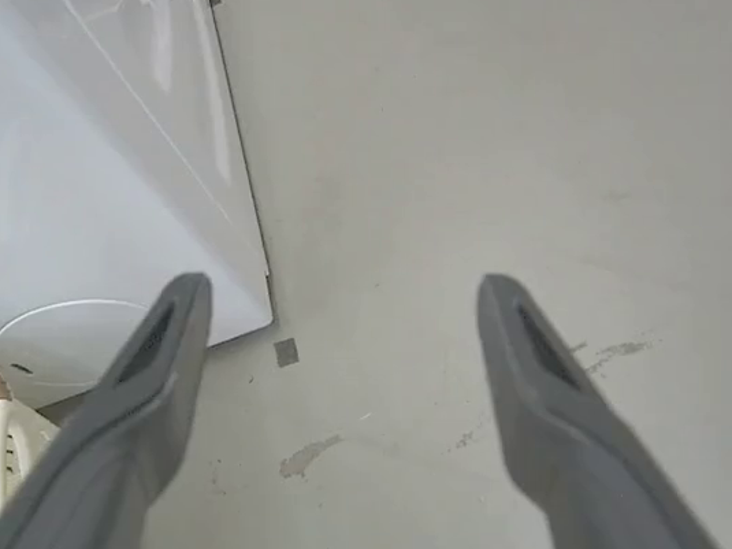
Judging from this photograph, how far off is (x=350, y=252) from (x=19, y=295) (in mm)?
246

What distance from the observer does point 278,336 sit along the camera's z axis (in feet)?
1.668

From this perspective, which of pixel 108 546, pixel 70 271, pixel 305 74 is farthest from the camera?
pixel 305 74

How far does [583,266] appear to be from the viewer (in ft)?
1.561

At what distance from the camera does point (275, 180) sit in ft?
1.912

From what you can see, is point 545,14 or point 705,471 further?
point 545,14

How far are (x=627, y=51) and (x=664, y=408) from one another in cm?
29.7

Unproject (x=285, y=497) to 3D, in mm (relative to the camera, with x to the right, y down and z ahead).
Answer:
(-55, 149, 449)

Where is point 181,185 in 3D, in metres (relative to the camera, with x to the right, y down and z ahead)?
(-0.104, -0.050, 0.367)

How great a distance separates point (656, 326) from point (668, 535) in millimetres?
405

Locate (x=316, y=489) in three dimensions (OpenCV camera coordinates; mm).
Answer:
(-34, 142, 446)

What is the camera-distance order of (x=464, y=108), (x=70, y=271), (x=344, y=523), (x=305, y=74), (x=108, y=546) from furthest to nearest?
(x=305, y=74) → (x=464, y=108) → (x=344, y=523) → (x=70, y=271) → (x=108, y=546)

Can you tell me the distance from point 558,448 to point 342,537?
0.377m

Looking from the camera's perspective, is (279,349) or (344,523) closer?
(344,523)

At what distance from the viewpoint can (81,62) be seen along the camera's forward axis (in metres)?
0.286

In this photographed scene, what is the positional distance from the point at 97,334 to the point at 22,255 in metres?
0.095

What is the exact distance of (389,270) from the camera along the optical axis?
512 millimetres

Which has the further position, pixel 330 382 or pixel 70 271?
pixel 330 382

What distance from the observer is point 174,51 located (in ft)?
1.571

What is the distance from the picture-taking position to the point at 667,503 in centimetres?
7.4

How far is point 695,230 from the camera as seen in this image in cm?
46.9

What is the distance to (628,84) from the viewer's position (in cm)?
53.7
